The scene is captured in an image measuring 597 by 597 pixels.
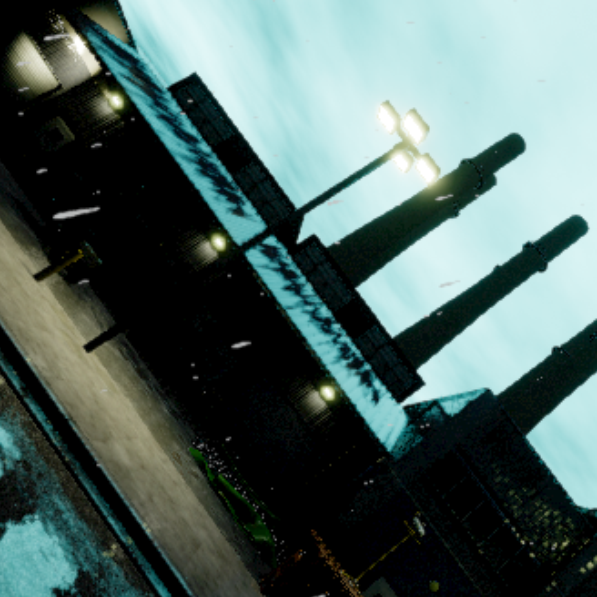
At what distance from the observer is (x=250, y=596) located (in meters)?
12.5

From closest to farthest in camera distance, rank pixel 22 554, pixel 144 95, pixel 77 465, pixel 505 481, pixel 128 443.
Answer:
pixel 22 554
pixel 77 465
pixel 128 443
pixel 505 481
pixel 144 95

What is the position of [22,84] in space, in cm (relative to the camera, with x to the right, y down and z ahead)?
(-1302, -1024, 3095)

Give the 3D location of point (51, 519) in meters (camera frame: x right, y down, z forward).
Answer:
(-2.96, 2.73, 7.47)

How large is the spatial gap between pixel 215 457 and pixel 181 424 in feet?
6.41

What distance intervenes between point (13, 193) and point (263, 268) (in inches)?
368

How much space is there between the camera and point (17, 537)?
6474mm

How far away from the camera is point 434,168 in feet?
50.4

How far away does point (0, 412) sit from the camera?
8.38 m

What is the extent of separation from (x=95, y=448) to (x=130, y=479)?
963 millimetres

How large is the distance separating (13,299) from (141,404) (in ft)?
19.9

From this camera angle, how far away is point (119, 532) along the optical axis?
8934 millimetres

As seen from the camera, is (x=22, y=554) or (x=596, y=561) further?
(x=596, y=561)

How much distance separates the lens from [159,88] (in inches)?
1253

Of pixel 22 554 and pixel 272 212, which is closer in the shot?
pixel 22 554

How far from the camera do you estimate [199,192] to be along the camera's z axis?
2527cm

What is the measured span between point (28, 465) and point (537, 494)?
63.7ft

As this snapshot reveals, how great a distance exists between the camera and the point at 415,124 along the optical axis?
14.8m

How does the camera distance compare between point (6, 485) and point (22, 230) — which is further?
point (22, 230)

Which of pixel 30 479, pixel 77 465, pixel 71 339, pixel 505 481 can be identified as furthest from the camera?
pixel 505 481

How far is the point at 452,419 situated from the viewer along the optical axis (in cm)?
2182

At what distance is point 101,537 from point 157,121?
72.5 ft

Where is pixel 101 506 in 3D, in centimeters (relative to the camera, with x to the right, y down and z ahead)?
(-287, 313, 899)
